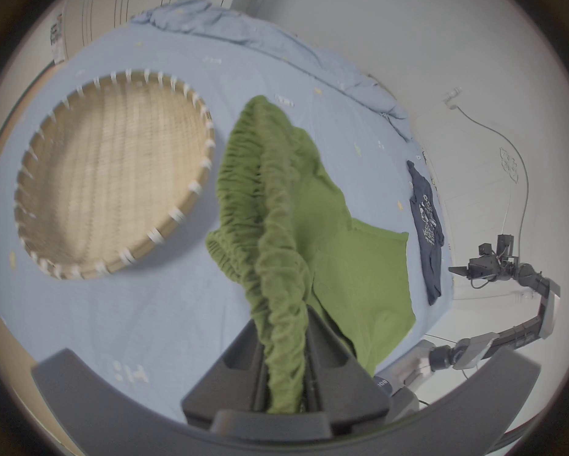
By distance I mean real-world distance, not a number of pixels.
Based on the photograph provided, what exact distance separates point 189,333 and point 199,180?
0.594 ft

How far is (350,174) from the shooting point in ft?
1.160

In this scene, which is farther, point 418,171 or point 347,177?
point 418,171

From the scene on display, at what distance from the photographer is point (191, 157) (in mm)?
179

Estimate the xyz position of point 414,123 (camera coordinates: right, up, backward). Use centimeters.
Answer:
(111.0, 89.2, -94.0)

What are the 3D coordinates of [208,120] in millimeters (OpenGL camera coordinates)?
(-92, 129, -155)

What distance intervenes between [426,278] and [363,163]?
46.2 centimetres

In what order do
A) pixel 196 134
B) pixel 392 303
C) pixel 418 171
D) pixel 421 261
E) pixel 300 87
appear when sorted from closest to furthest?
pixel 196 134
pixel 392 303
pixel 300 87
pixel 421 261
pixel 418 171

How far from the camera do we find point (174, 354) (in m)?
0.138

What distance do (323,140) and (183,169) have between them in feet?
1.009

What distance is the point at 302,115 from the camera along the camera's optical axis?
0.333m

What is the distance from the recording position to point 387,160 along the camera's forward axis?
49.0 centimetres

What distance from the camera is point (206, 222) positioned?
0.195 metres

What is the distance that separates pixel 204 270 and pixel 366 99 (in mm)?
863

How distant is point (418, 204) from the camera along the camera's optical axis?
0.533 m

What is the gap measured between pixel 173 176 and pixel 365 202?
1.277 ft

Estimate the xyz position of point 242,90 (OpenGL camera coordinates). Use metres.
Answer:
(-0.094, 0.305, -0.273)

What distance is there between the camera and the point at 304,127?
1.063 ft

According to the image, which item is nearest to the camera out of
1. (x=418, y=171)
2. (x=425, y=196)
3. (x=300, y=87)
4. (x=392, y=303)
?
(x=392, y=303)

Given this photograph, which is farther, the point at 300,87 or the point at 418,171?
the point at 418,171

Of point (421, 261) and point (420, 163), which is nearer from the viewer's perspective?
point (421, 261)

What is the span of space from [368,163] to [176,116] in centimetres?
47.6

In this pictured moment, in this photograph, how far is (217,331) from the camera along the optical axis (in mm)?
170
